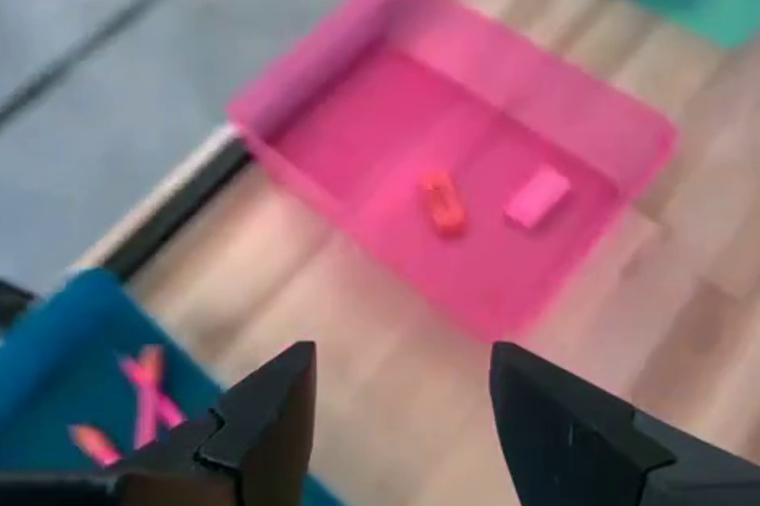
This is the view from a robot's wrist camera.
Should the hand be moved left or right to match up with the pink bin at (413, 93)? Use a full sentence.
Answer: To line up with the pink bin, the gripper must shift right.
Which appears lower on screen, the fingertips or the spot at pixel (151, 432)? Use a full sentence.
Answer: The spot at pixel (151, 432) is lower in the shot.
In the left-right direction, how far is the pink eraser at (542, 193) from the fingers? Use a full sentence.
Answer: For the fingers to line up with the pink eraser at (542, 193), the hand should shift 12.1cm to the right.
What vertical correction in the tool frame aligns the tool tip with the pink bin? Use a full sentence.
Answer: Looking through the wrist camera, the vertical separation between the gripper's forward line and the pink bin is 5.2cm up.
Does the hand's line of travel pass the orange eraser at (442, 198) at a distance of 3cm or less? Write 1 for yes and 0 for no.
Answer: 0
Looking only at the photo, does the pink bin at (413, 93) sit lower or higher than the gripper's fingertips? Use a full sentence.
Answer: In the photo, the pink bin at (413, 93) appears higher than the gripper's fingertips.
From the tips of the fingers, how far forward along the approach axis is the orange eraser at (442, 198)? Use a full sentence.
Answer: The forward distance from the fingertips along the gripper's pointing direction to the orange eraser at (442, 198) is 29.6cm.
